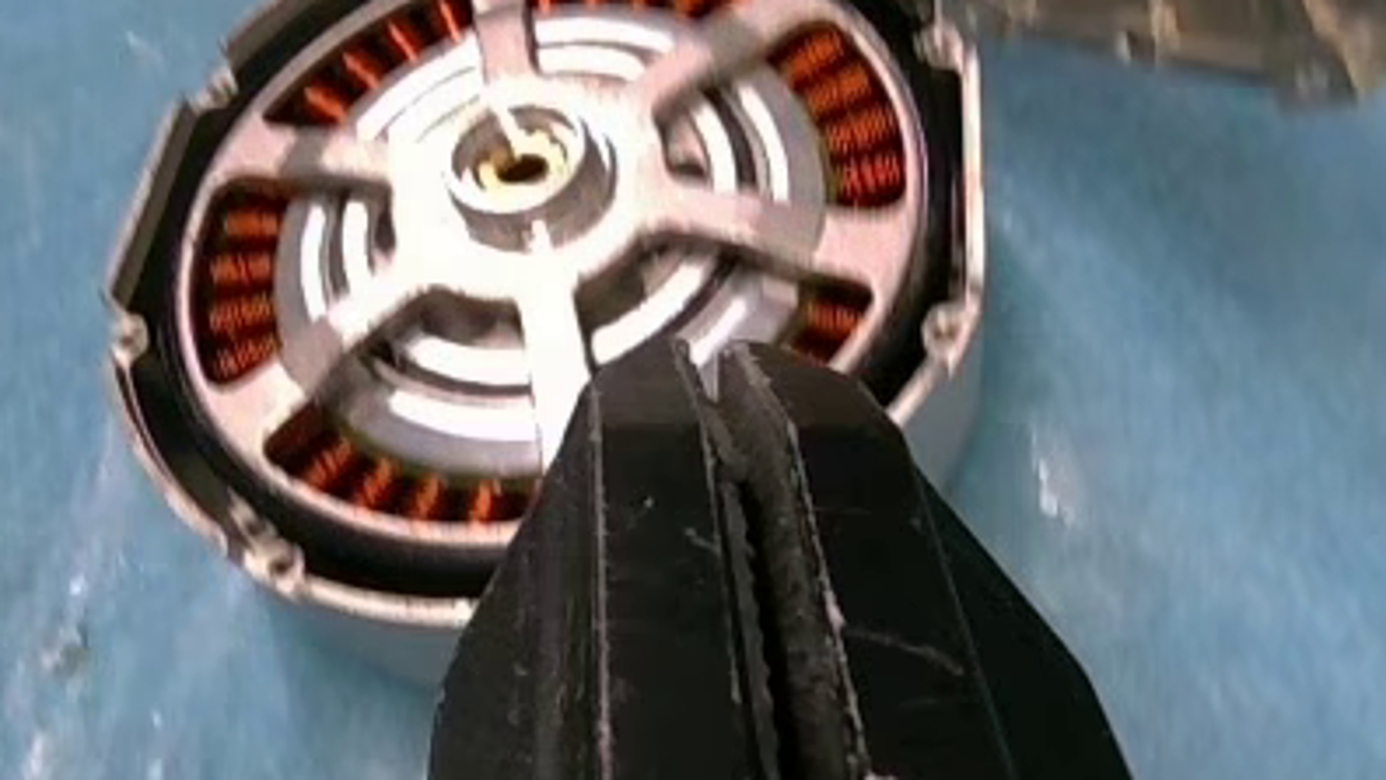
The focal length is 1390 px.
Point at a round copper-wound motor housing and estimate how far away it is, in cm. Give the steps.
Location: (582, 117)
Edge pixels: (127, 413), (974, 80)
Size in the image = √((974 - 127)² + (413 - 80)²) = 910 px
Real size ≈ 9.0 cm
Distance from the camera = focal length × real size / size in the image = 1390 × 9.0 / 910 = 13.7 cm
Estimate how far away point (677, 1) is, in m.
0.155
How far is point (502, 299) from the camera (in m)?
0.137
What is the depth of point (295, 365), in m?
0.138
